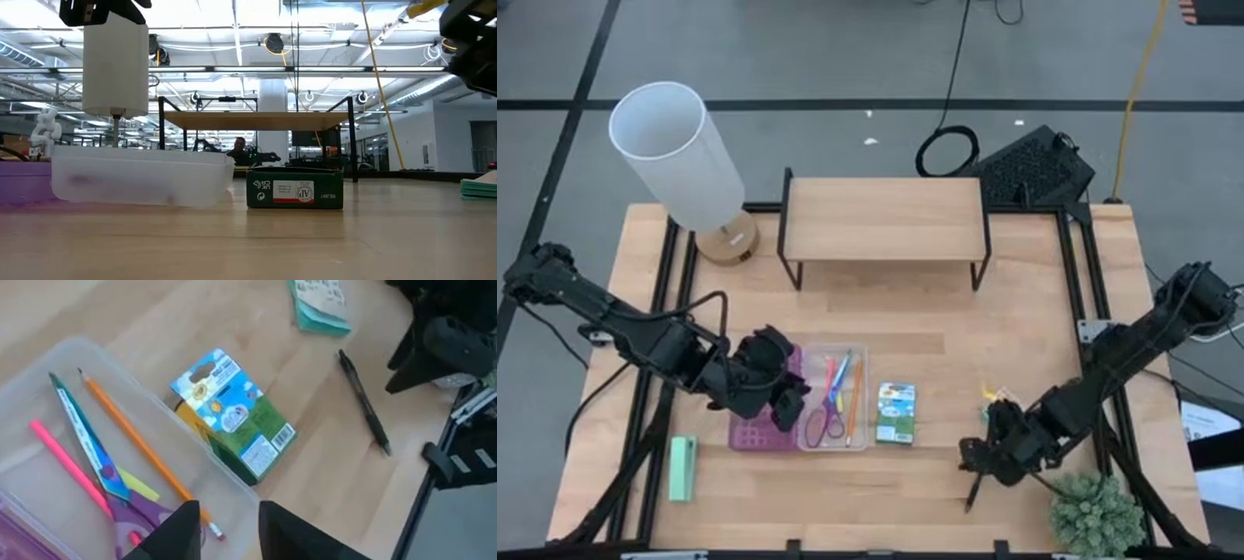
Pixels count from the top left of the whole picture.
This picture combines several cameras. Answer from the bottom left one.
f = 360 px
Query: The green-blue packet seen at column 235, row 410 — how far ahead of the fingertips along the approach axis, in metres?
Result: 0.223
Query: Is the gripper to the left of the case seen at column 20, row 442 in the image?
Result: no
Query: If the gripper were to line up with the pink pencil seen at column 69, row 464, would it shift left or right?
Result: left
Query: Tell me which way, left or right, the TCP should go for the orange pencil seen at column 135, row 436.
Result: left
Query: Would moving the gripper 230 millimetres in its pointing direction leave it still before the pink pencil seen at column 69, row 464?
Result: no
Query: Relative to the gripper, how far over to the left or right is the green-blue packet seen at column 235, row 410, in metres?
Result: 0.022 to the right
